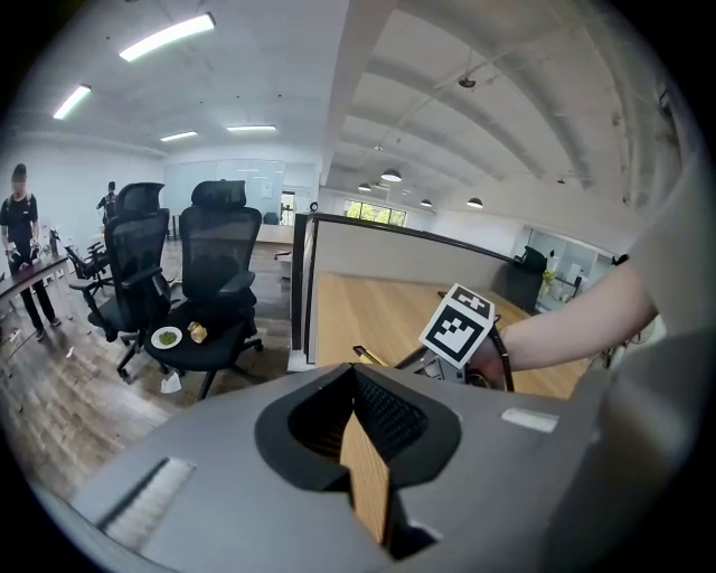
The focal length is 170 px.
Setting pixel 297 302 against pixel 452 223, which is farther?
pixel 452 223

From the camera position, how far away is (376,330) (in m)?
0.448

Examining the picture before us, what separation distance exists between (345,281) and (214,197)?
92.5 cm

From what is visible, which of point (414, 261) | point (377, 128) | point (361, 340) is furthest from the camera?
point (377, 128)

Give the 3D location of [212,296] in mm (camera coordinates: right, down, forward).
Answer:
(-871, 71, 843)

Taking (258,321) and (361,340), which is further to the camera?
(258,321)

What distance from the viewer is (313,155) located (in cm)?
446.0

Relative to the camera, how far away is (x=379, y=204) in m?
6.606

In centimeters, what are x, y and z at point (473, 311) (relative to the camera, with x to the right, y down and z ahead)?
(13.6, 3.1, 16.8)

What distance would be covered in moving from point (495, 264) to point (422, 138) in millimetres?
4937

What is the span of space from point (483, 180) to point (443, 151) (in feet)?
7.982

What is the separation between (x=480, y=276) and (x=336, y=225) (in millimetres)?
1038

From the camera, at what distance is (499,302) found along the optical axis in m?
0.876

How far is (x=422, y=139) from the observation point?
3753 mm

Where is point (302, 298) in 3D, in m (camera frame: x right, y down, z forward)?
(-0.309, 0.081, 0.962)

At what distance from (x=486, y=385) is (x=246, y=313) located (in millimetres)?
1015

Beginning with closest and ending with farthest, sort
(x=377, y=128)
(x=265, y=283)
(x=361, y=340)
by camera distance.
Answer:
(x=361, y=340)
(x=265, y=283)
(x=377, y=128)

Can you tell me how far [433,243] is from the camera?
2.807 feet

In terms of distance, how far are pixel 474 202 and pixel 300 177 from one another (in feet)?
19.216

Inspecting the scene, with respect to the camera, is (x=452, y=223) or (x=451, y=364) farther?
(x=452, y=223)

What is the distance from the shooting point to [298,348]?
1.126 meters

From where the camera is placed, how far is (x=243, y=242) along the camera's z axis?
2.816ft

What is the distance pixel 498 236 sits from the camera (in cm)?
535.3
